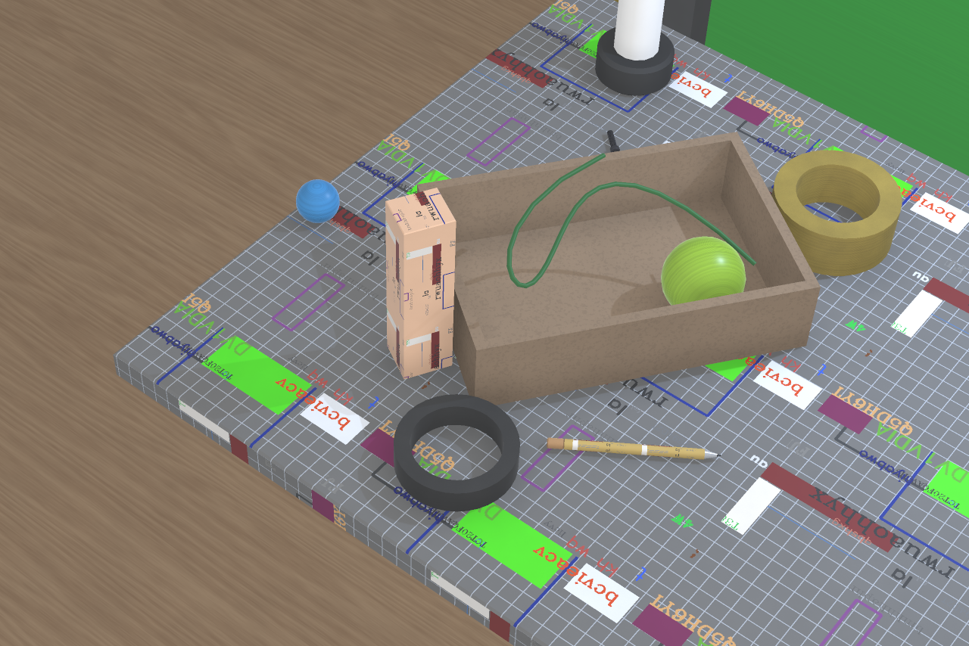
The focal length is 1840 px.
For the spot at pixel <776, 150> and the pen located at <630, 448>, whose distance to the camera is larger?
spot at pixel <776, 150>
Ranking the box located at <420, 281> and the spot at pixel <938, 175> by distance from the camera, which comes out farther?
spot at pixel <938, 175>
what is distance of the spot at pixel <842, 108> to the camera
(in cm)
225
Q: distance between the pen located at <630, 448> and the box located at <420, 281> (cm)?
22
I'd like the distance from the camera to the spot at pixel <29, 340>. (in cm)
275
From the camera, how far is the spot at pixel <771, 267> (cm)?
163
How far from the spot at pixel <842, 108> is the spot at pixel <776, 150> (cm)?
51
